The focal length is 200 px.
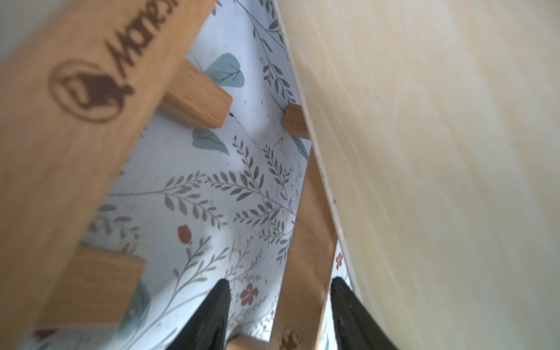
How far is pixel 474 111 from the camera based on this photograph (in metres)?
0.063

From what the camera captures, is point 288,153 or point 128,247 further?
point 288,153

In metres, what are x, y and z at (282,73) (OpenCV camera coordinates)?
(0.002, -0.071, 0.149)

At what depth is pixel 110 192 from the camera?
0.081 meters

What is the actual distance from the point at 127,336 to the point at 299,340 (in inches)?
2.97

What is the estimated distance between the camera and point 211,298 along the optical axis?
7.9cm

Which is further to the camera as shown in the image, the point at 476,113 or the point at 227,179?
the point at 227,179

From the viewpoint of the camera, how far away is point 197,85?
3.41 inches

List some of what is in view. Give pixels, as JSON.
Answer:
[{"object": "frame strut", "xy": [304, 274]}]

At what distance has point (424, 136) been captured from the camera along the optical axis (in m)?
0.071

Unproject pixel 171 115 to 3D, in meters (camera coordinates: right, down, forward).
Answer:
(-0.052, -0.027, 0.096)

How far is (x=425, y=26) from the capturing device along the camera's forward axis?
67mm

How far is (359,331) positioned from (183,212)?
8.9 cm

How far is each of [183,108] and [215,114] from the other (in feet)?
0.048

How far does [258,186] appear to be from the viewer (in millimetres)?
137

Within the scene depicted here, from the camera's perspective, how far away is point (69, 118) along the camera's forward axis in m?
0.048

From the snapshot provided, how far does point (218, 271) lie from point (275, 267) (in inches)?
1.95

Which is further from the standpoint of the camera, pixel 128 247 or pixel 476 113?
pixel 128 247
